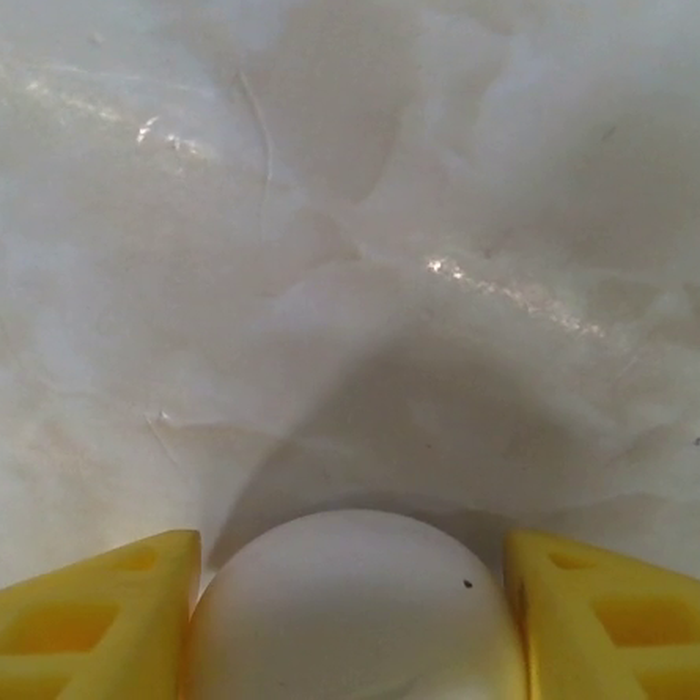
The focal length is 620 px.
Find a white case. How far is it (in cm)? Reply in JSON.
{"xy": [356, 598], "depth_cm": 7.8}
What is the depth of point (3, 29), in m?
0.076
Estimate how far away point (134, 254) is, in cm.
8.4
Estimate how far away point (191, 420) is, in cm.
9.0
